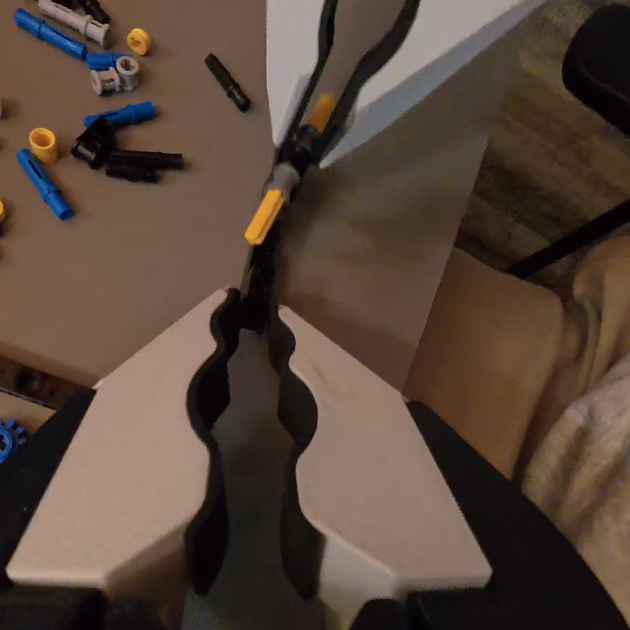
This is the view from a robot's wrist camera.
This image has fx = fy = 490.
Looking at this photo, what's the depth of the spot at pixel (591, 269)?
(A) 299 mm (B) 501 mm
A
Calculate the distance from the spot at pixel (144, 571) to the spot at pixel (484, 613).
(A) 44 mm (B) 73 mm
A
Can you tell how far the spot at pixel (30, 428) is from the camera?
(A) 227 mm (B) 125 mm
B
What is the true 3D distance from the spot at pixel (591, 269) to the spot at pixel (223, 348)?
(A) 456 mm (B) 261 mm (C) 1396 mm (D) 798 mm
B
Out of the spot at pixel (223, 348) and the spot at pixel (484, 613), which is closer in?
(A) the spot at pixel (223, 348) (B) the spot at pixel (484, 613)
B
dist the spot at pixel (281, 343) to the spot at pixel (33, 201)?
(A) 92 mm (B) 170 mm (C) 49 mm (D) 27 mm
A
